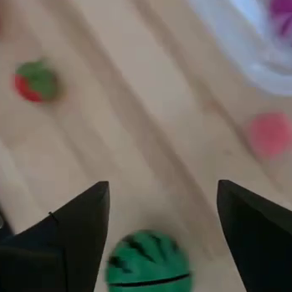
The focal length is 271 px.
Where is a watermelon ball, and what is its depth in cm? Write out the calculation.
Location: (148, 263)
Edge pixels: (107, 261), (188, 261)
Span in the image = 188 - 107 = 81 px
Physical span ~ 5.5 cm
Depth = focal length * physical span / span in the image = 271 * 5.5 / 81 = 18.4 cm
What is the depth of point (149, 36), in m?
0.208
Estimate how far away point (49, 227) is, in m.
0.067
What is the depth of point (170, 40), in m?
0.202
